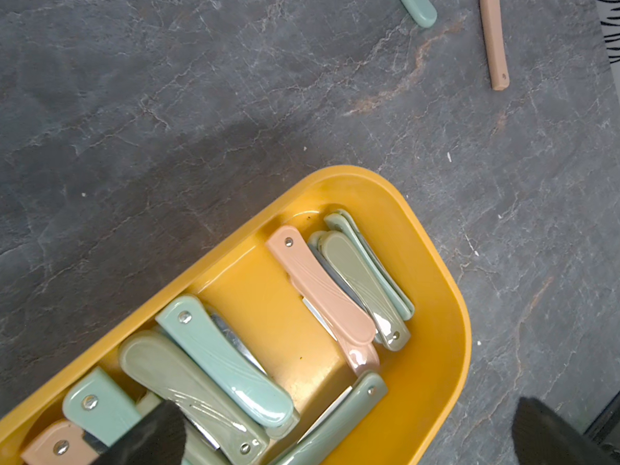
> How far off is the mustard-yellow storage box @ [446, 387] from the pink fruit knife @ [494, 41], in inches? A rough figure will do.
Going straight from the pink fruit knife @ [494, 41] to the mustard-yellow storage box @ [446, 387] covers 12 in.
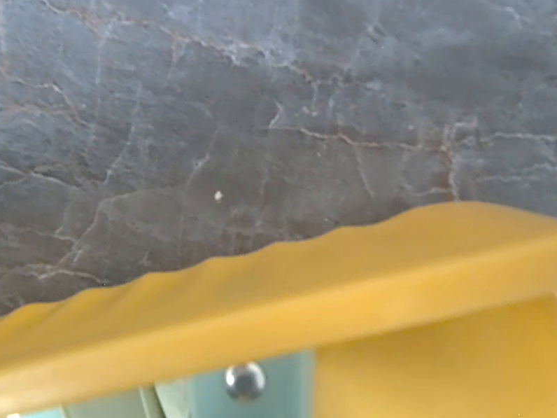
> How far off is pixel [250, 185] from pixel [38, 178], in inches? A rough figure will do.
Going straight from pixel [38, 178] to pixel [250, 185] covers 2 in.
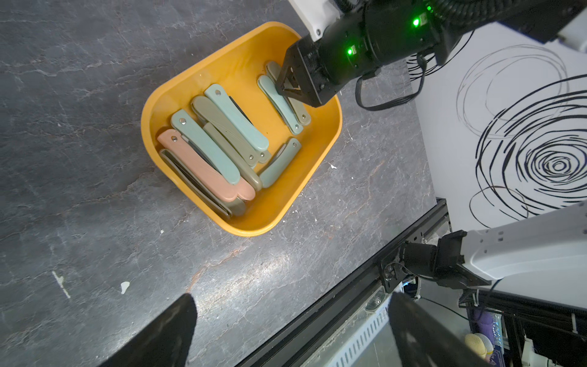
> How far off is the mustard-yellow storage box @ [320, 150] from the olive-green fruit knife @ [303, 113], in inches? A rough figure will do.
Going straight from the olive-green fruit knife @ [303, 113] to the mustard-yellow storage box @ [320, 150] covers 3 in.
